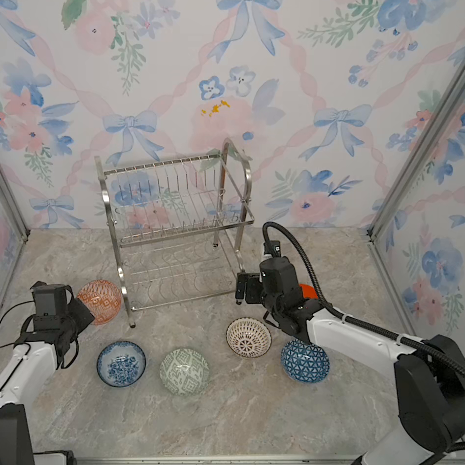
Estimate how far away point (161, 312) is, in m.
1.033
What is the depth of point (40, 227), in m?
1.254
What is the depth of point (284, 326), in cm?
68.6
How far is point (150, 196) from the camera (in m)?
1.151
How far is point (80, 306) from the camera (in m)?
0.813
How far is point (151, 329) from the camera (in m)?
0.999
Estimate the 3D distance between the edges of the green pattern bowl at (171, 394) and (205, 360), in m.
0.115
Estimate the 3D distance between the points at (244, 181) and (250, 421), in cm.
54.6
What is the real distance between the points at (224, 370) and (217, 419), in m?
0.122
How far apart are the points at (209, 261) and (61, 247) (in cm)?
47.8
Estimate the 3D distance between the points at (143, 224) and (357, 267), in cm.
69.8
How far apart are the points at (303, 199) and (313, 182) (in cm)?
6.5
